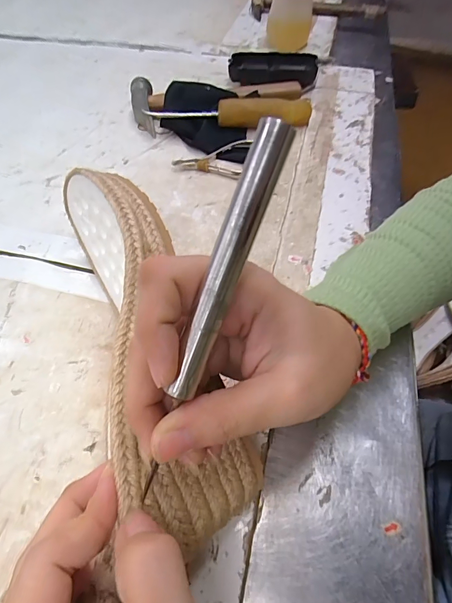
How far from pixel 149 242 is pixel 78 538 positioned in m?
0.14

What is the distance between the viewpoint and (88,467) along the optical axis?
0.20 meters

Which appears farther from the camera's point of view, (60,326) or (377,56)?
(377,56)

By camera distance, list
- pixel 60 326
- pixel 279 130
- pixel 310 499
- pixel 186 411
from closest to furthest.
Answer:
1. pixel 279 130
2. pixel 186 411
3. pixel 310 499
4. pixel 60 326

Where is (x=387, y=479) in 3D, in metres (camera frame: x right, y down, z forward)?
(0.094, 0.104, 0.221)

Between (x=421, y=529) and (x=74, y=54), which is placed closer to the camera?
(x=421, y=529)

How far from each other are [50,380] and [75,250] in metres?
0.12

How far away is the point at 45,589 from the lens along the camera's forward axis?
11.6 cm

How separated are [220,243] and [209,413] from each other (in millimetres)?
63

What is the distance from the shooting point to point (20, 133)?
1.365 feet

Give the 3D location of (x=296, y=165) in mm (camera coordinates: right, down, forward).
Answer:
(72, -141, 387)

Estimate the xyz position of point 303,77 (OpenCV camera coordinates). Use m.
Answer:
(0.093, -0.275, 0.460)

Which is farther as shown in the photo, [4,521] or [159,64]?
[159,64]

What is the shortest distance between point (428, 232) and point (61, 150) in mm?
370

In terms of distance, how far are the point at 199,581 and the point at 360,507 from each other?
9.7cm

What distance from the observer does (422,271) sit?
22.9 cm

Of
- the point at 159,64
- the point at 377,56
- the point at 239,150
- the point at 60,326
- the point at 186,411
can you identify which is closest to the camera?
the point at 186,411

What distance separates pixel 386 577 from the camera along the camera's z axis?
0.19 metres

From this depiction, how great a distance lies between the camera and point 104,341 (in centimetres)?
25.5

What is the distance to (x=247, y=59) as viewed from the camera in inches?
19.40

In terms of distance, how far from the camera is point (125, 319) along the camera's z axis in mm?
185

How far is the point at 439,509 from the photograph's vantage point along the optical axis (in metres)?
0.37
